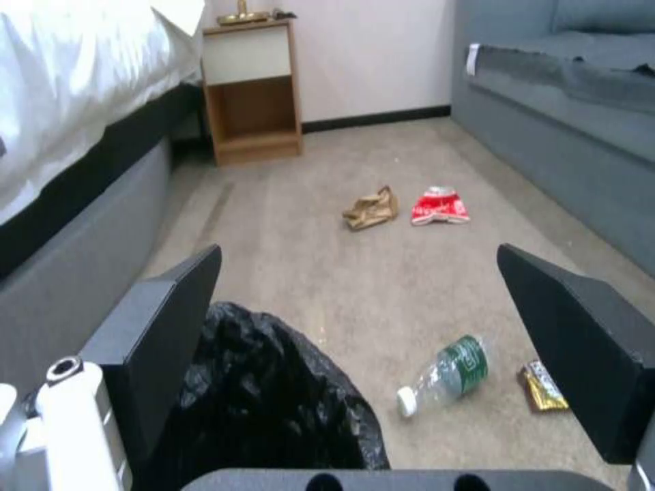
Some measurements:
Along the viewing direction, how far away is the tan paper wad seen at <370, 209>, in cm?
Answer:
approx. 100.0 centimeters
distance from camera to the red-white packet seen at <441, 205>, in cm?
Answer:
approx. 99.8 centimeters
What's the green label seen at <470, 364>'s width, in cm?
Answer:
approx. 5.1 centimeters
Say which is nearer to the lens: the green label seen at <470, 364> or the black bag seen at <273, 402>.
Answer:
the black bag
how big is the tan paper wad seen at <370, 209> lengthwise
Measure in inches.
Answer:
approx. 6.6 inches
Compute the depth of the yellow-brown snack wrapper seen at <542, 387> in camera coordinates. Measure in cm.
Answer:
approx. 53.1 centimeters
